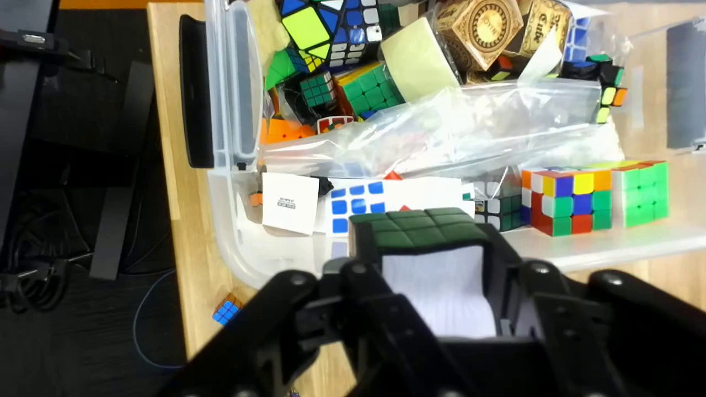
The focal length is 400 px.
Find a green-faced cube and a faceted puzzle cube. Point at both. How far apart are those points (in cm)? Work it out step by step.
Green-faced cube: pixel (317, 86), depth ≈ 45.6 cm
Faceted puzzle cube: pixel (567, 196), depth ≈ 37.2 cm
Difference across the image ≈ 26.8 cm
Depth difference = 45.6 - 37.2 = 8.4 cm
Distance = √(difference across the image² + depth difference²) = √(26.8² + 8.4²) = 28.1 cm
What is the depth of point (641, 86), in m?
0.41
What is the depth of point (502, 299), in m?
0.14
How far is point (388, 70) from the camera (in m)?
0.43
